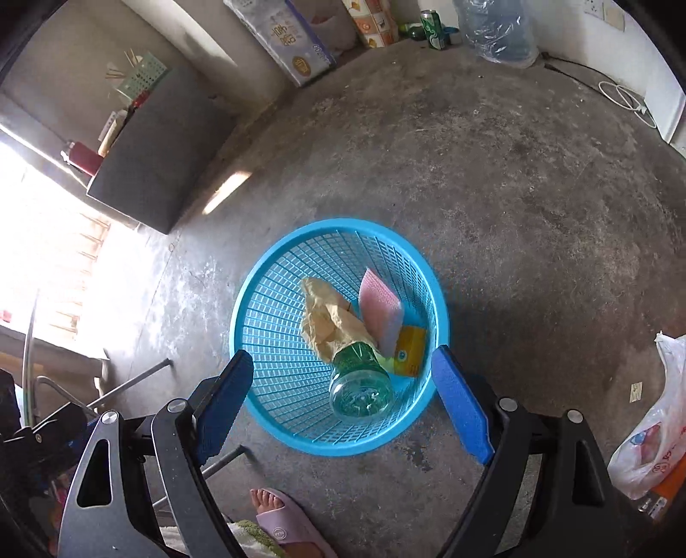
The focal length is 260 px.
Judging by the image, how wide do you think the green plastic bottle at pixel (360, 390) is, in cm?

Around 6.5 centimeters across.

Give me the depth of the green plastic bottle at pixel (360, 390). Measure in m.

0.264 meters, roughly.

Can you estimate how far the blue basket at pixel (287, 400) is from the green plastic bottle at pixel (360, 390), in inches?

About 4.1 inches, straight-line.

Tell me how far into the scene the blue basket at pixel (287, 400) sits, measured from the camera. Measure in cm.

About 30.6 centimeters from the camera.

